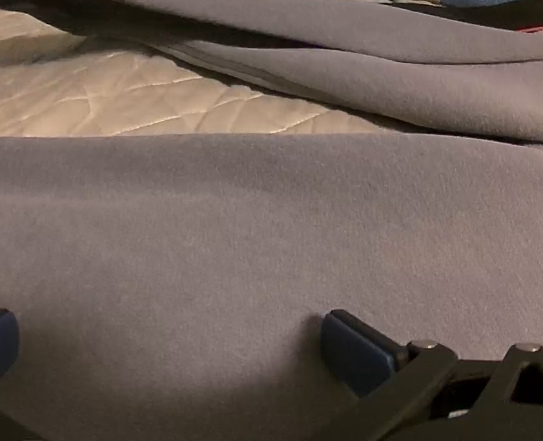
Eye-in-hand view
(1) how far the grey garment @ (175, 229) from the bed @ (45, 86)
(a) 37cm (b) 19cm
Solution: (b)
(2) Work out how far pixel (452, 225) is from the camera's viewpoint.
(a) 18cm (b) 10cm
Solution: (a)
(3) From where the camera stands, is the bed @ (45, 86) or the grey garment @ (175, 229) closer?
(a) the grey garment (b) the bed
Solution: (a)
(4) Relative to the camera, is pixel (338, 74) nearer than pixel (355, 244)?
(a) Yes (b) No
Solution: (b)
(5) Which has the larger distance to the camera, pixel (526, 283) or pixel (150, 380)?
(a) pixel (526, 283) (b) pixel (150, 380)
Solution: (a)
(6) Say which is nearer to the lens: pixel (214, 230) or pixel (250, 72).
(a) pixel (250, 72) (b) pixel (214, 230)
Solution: (b)
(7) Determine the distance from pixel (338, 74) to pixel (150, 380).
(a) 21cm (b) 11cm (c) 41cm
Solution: (a)
